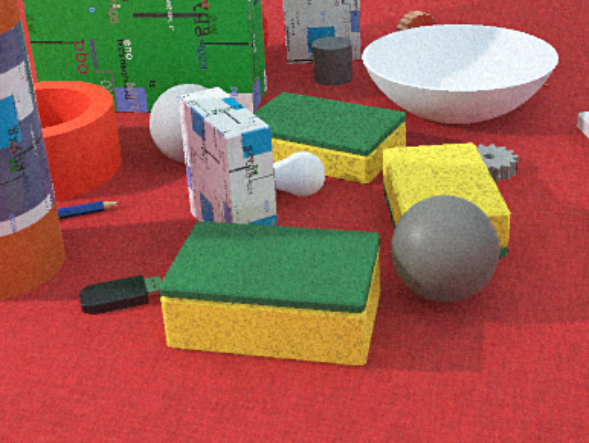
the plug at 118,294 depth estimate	49.8 cm.
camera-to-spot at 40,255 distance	51.6 cm.
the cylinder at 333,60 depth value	75.5 cm.
